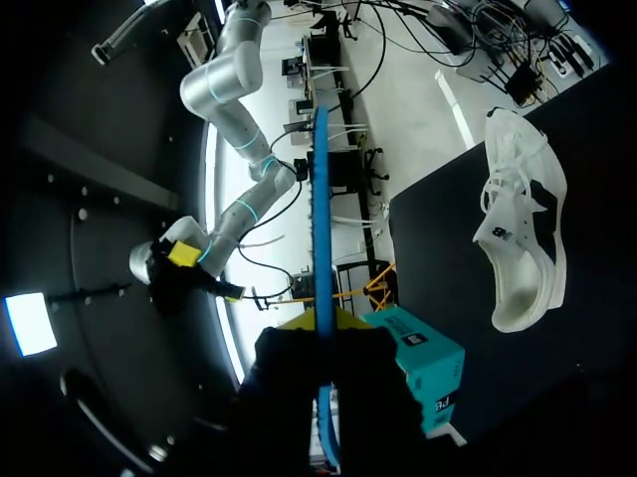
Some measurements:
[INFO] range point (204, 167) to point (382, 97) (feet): 9.3
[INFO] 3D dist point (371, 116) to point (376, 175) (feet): 2.8
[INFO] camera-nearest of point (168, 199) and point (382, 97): point (382, 97)
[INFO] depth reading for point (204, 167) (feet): 9.5
